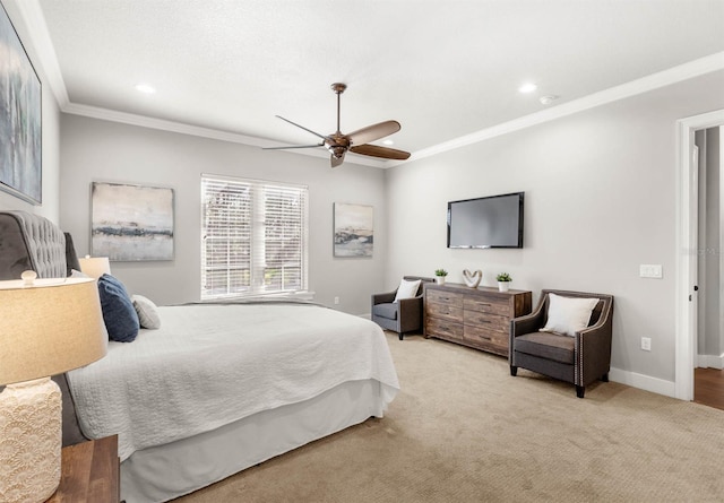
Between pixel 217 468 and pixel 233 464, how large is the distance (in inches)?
3.5

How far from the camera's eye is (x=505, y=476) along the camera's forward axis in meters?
2.06

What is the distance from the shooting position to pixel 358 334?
101 inches

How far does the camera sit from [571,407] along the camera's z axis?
2928 millimetres

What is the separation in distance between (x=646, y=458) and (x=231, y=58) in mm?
3938

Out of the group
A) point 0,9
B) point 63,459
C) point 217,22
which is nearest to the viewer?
point 63,459

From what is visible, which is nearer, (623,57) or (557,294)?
(623,57)

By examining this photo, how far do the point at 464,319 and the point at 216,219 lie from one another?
339cm

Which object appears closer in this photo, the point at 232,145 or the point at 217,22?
the point at 217,22

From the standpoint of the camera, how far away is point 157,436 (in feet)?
5.77

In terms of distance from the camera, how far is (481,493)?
1.93 metres

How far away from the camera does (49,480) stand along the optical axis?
3.20 feet

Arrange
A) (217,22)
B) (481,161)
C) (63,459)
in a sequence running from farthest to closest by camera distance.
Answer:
(481,161)
(217,22)
(63,459)

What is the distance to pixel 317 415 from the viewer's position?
238 cm

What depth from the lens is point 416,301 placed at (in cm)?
516

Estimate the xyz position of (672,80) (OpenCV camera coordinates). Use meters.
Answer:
(2.61, -1.44, 3.11)

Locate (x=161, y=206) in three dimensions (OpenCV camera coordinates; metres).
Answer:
(-2.35, -0.53, 4.32)

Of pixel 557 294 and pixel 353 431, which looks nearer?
pixel 353 431

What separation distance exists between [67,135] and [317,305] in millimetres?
3196

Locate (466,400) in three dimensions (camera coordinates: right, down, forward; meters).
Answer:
(0.87, 1.23, 3.05)

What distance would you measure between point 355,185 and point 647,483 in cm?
492

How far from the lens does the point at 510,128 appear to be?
441 cm

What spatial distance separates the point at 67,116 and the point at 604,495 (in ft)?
17.8
